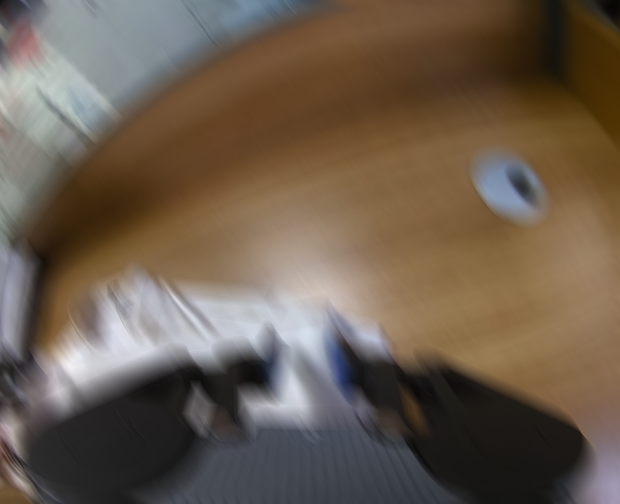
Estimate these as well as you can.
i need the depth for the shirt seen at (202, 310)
The depth is 233 millimetres.
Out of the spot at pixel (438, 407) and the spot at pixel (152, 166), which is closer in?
It's the spot at pixel (438, 407).
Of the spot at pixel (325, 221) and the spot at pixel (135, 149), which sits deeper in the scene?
The more distant is the spot at pixel (135, 149).
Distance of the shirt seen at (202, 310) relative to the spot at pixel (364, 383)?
Somewhere around 178 millimetres.
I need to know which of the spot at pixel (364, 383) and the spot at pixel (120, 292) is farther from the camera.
I think the spot at pixel (120, 292).
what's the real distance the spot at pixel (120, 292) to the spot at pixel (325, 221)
That's roughly 250 millimetres.
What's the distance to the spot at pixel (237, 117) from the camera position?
Looks like 271 millimetres.
